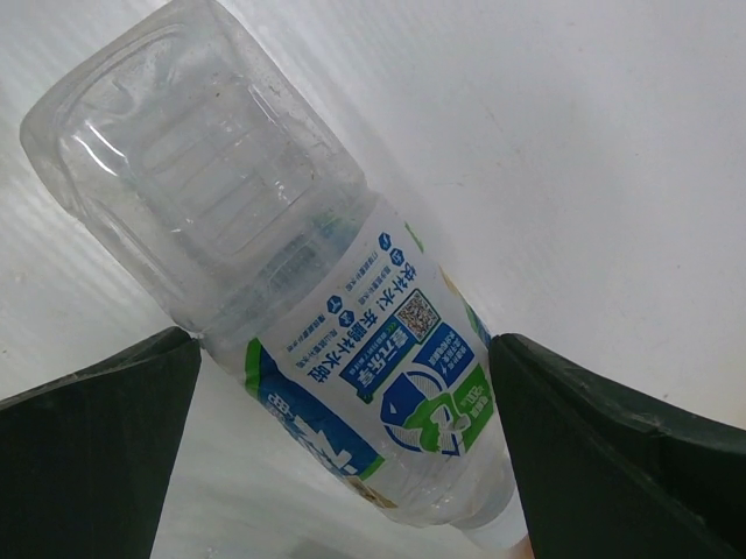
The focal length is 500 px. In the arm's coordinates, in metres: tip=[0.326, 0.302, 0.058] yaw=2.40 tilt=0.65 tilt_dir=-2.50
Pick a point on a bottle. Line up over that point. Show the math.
Bottle: at (188, 156)
Where the gripper would land: (342, 339)
Gap right in the image ≈ -0.040 m
Gap up in the image ≈ 0.053 m
Image right, in the arm's axes = (cos(yaw), sin(yaw)) = (cos(2.40), sin(2.40)) = (-0.737, 0.675)
Image up, in the arm's axes = (-sin(yaw), cos(yaw)) = (-0.675, -0.737)
Move = gap right · image right + gap up · image up = -0.040 · (-0.737, 0.675) + 0.053 · (-0.675, -0.737) = (-0.006, -0.066) m
New position = tip + move = (0.326, 0.302) + (-0.006, -0.066) = (0.320, 0.236) m
Length of the move = √((-0.006)² + (-0.066)²) = 0.066 m
Lined up before the move (within 0.02 m)? 0.066 ≥ 0.02, so no
